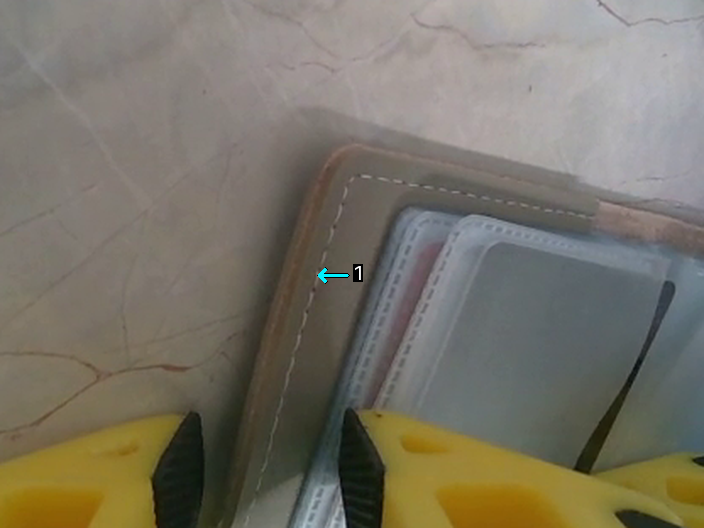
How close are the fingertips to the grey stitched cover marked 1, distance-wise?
26 mm
